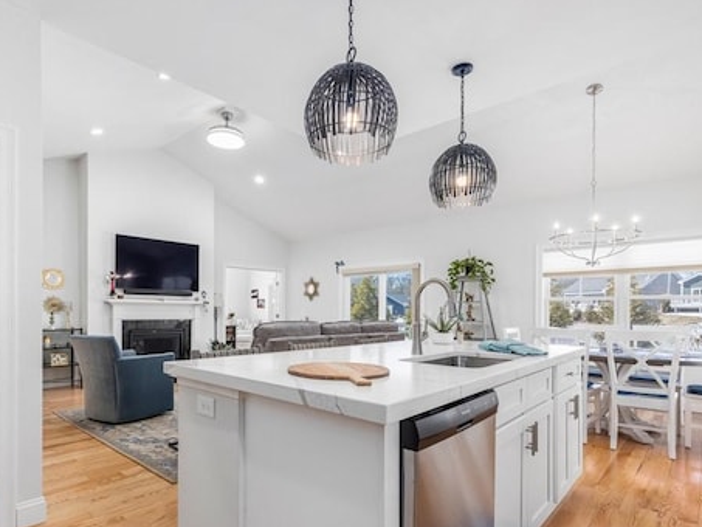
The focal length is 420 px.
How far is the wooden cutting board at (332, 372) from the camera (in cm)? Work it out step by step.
Edge pixels: (288, 367), (388, 376)
Actual span ≈ 35.5 cm
Apparent span = sqrt((388 - 288)^2 + (376 - 367)^2) = 100 px
Depth = focal length * actual span / apparent span = 420 * 35.5 / 100 = 149.1 cm
